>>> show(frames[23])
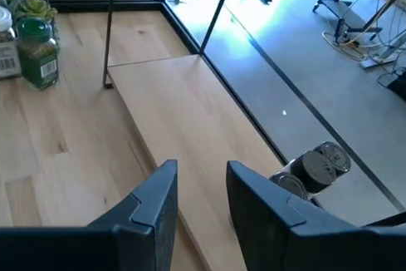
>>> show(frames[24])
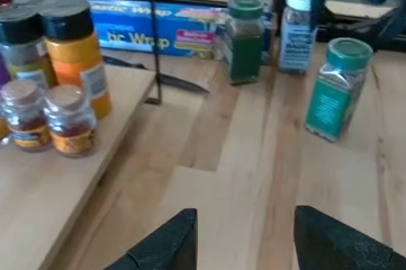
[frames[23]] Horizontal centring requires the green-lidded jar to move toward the right.
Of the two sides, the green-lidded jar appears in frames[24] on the right.
